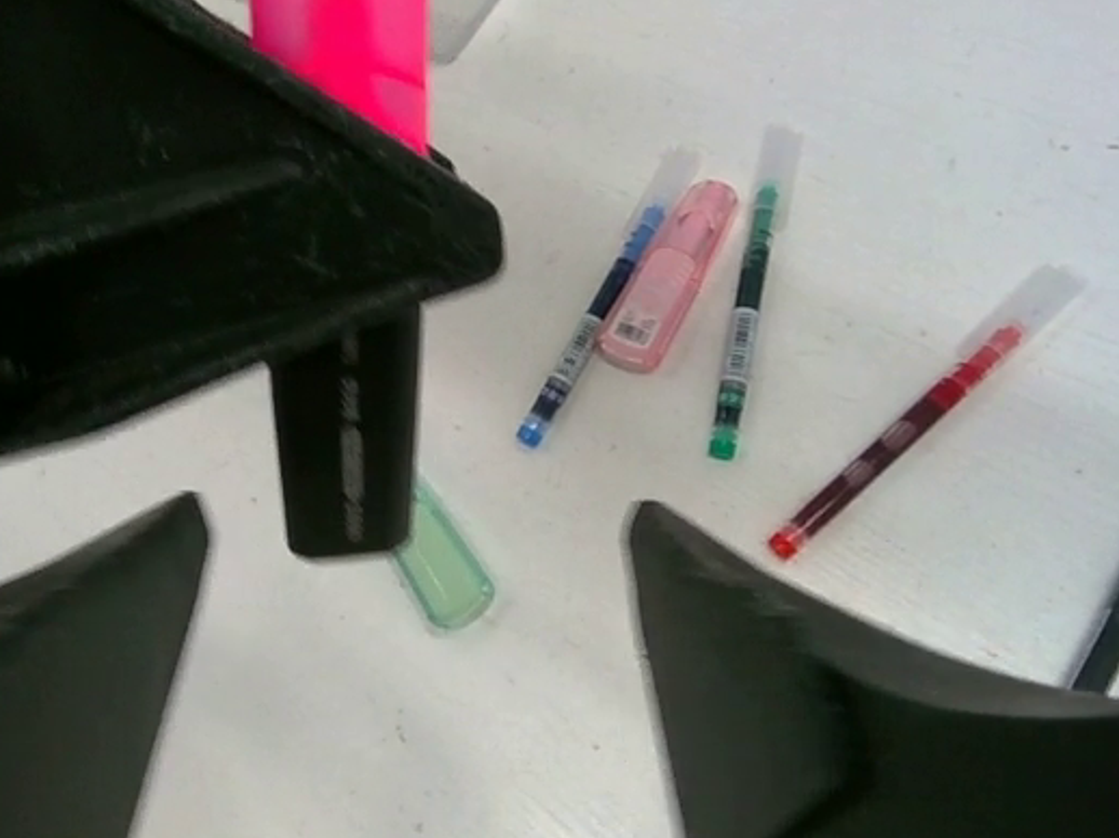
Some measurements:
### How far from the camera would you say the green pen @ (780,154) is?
34.6 cm

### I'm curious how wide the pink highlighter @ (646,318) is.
2.5 cm

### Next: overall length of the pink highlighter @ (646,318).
8.7 cm

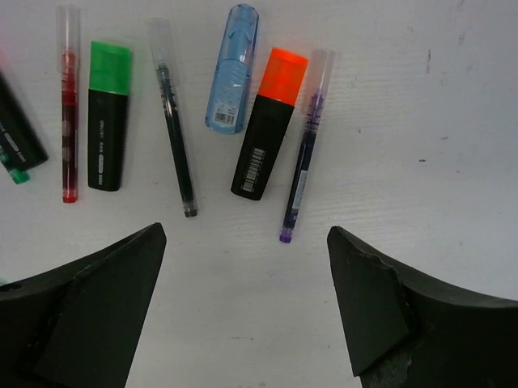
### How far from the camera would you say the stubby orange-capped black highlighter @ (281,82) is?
21.1 cm

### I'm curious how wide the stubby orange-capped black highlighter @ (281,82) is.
2.5 cm

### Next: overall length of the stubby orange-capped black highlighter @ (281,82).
10.4 cm

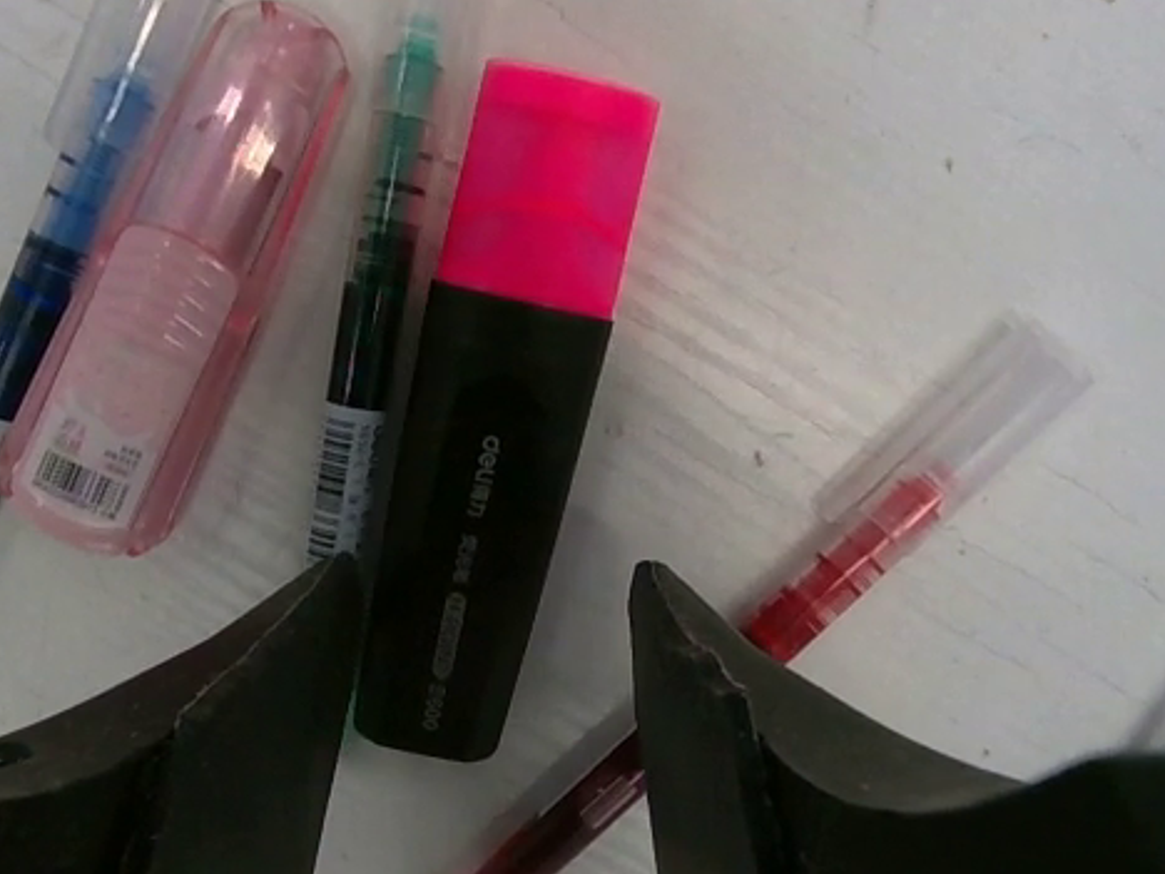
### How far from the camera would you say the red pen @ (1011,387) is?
15.8 cm

